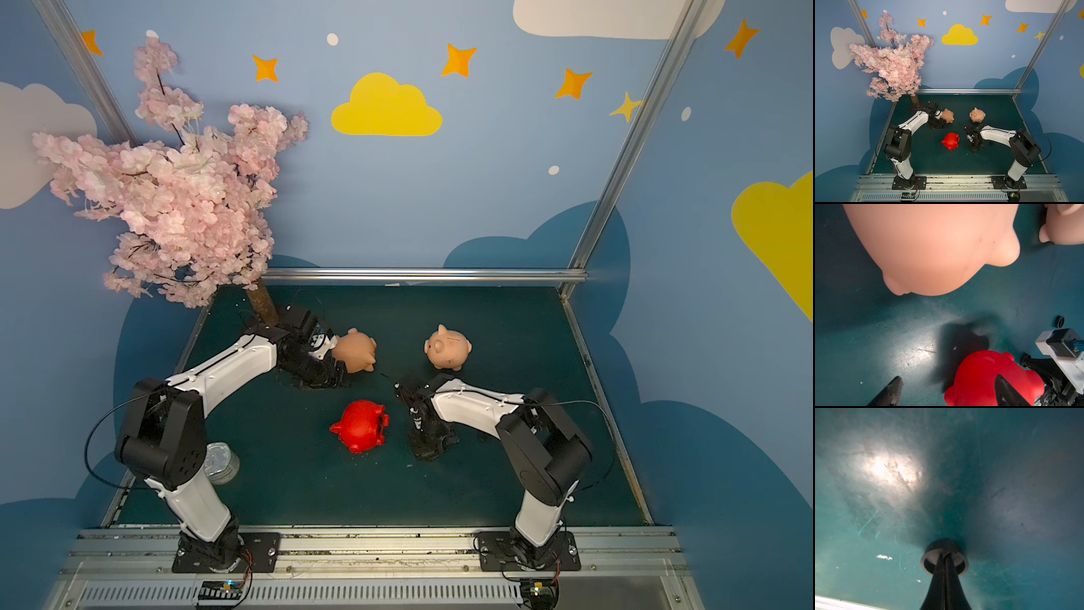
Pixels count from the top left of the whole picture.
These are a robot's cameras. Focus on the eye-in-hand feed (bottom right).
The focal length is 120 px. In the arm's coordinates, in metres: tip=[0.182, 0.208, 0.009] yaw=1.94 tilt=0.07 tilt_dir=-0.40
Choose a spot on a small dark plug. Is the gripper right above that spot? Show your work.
Small dark plug: at (932, 557)
Going straight down, the gripper lands at: (942, 559)
Offset right in the image ≈ -0.008 m
Offset up in the image ≈ 0.008 m
Image right, in the arm's axes = (cos(yaw), sin(yaw)) = (cos(1.94), sin(1.94)) = (-0.361, 0.933)
Image up, in the arm's axes = (-sin(yaw), cos(yaw)) = (-0.933, -0.361)
Move = offset right · image right + offset up · image up = -0.008 · (-0.361, 0.933) + 0.008 · (-0.933, -0.361) = (-0.005, -0.010) m
New position = tip + move = (0.182, 0.208) + (-0.005, -0.010) = (0.177, 0.198) m
Distance to move = √((-0.005)² + (-0.010)²) = 0.011 m
Lined up (within 0.02 m)? 0.011 < 0.02, so yes
